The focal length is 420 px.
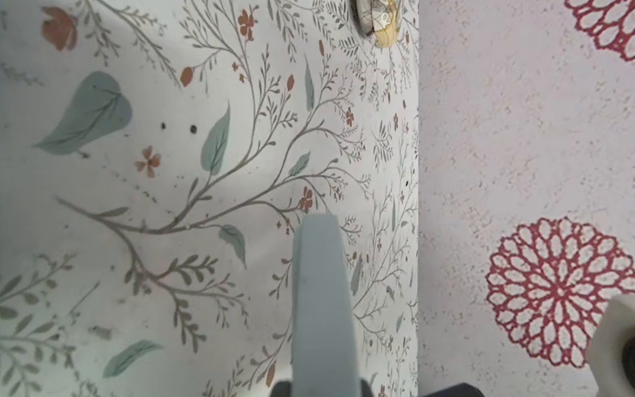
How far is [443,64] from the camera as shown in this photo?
0.576 meters

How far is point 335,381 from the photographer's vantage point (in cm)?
7.3

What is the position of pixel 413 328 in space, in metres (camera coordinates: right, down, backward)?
(0.108, 0.135, -0.489)

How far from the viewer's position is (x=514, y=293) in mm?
550

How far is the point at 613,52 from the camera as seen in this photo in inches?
19.02

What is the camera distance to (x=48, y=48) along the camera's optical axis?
0.121 m

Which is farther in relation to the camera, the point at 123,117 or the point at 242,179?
the point at 242,179

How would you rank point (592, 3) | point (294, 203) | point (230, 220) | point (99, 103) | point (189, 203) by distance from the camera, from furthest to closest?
point (592, 3) > point (294, 203) > point (230, 220) > point (189, 203) > point (99, 103)

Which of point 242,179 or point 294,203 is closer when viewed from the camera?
point 242,179

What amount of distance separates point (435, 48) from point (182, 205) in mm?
507

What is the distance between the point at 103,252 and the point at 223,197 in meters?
0.059

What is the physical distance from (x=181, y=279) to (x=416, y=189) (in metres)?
0.357

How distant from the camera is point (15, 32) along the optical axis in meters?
0.113

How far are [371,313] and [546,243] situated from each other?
0.966 feet

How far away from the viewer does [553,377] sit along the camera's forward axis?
1.751 ft

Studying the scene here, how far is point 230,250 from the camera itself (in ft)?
0.644

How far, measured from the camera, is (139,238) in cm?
15.2

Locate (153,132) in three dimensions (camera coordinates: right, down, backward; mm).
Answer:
(-60, -23, -155)

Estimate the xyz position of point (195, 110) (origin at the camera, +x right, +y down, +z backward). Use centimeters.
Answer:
(-5.0, -3.5, -17.4)

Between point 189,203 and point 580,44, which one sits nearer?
point 189,203

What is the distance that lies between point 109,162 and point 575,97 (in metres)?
0.540

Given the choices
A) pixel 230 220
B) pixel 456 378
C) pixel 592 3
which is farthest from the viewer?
pixel 456 378

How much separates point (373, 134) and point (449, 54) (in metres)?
0.287
